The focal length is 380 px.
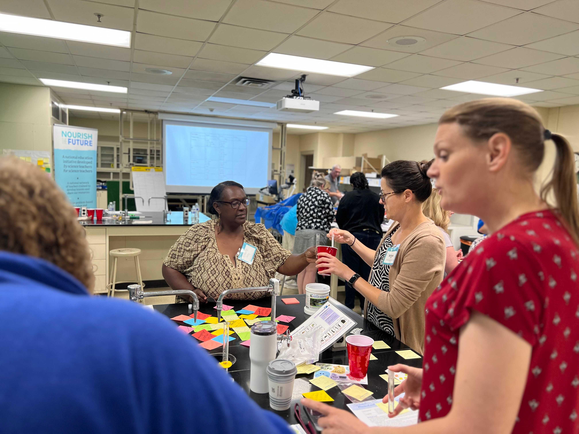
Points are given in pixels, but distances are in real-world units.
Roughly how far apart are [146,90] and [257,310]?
5493 millimetres

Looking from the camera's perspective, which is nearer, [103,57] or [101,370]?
[101,370]

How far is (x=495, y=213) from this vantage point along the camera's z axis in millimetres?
661

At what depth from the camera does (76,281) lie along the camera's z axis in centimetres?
49

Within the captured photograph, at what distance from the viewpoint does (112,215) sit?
514cm

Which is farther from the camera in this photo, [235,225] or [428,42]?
[428,42]

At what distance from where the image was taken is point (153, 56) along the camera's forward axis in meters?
4.40

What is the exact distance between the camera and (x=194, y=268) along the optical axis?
7.54 feet

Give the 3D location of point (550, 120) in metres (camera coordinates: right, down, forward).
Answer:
(4.61, -1.71, 6.75)

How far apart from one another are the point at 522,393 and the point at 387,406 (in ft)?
2.14

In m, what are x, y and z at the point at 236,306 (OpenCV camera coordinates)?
(-0.29, 0.49, 2.08)

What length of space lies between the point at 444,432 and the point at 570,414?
227mm

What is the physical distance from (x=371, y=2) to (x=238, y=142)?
19.7 feet

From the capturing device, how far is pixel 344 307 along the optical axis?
6.79 feet

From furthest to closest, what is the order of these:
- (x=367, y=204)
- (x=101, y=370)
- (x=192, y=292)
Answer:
(x=367, y=204) → (x=192, y=292) → (x=101, y=370)

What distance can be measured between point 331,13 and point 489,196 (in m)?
2.87

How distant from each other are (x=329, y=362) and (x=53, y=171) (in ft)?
23.0

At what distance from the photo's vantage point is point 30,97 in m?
6.43

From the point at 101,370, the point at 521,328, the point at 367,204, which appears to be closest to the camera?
the point at 101,370

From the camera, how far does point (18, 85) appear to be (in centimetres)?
634

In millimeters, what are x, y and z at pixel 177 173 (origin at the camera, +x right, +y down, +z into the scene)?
(-2376, -929, 8125)

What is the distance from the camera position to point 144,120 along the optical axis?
1080 centimetres

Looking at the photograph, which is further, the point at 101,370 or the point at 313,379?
the point at 313,379
